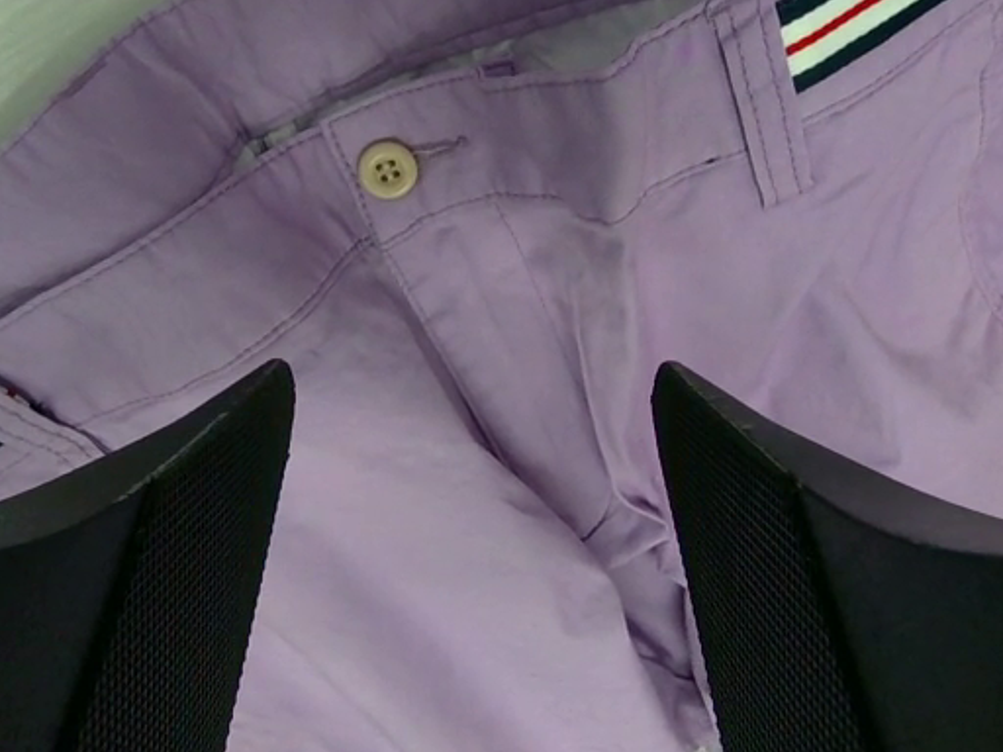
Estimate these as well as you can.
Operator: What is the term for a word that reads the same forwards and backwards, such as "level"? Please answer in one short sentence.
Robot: Such a word is called a palindrome.
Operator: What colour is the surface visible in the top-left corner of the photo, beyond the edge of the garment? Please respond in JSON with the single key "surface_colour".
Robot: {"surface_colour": "pale green"}
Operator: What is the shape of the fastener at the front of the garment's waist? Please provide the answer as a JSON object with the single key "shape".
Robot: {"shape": "round"}
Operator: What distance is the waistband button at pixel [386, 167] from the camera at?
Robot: Its depth is about 195 millimetres.
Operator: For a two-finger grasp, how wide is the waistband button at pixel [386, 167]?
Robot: It's about 15 millimetres across.
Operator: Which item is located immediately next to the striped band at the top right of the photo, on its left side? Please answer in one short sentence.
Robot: A stitched belt loop is immediately to the left of the striped band.
